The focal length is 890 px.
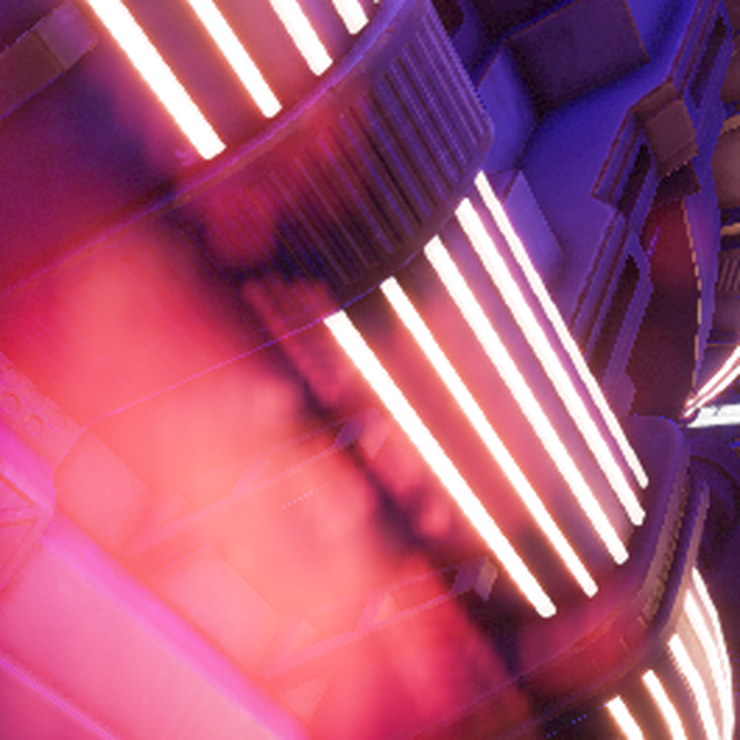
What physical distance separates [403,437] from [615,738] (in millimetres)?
1695

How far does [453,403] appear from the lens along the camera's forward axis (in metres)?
2.40

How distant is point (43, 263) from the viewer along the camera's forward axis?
7.35 feet

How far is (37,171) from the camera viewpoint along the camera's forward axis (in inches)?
82.2

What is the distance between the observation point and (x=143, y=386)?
2333 millimetres

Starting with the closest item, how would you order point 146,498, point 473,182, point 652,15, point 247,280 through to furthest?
1. point 247,280
2. point 473,182
3. point 146,498
4. point 652,15

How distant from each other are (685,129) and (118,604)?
3.49 metres

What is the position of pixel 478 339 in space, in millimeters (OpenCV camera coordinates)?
(288, -70, 2380)

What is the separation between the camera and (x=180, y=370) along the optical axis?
7.48 feet

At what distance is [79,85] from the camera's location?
6.41ft

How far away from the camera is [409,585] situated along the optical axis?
280cm

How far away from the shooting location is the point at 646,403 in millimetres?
6235

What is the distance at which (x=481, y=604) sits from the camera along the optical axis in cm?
268

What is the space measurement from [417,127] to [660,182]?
326 centimetres

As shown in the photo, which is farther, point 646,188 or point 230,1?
point 646,188

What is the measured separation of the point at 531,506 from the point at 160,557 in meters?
1.09

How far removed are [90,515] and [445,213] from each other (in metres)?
1.30

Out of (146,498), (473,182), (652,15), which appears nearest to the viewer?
(473,182)

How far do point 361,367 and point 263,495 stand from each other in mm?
452

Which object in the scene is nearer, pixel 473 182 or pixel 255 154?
pixel 255 154

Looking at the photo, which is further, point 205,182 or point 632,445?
point 632,445

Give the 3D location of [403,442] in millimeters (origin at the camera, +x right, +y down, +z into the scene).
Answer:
(94, 211, 2469)

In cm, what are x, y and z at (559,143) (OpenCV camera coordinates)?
(92, -106, 446)
